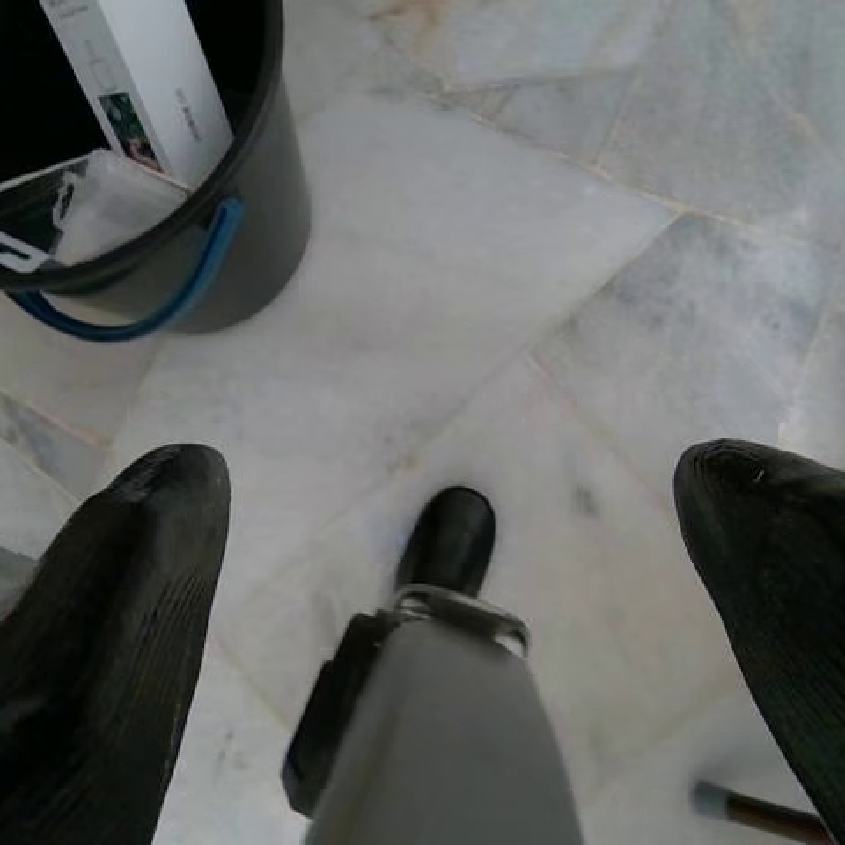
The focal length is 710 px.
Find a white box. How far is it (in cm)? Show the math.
Position in the image: (134, 51)
Opposite edges: (92, 106), (203, 52)
Size in pixels = √((203 - 92)² + (106 - 52)²) = 123 px
Actual size ≈ 8.4 cm
Depth = focal length · actual size / size in pixels = 710 · 8.4 / 123 = 48.5 cm
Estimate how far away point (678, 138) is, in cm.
64.7
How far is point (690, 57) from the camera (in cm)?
64.5
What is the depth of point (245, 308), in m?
0.655
